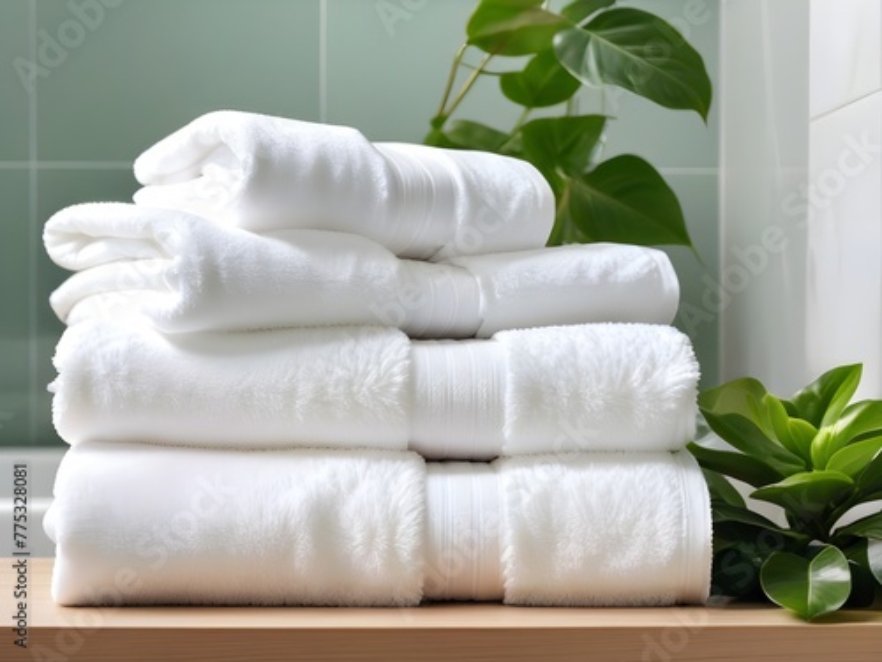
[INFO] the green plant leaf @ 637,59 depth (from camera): 130 cm
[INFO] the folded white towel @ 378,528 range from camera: 93 cm
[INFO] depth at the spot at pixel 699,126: 161 cm
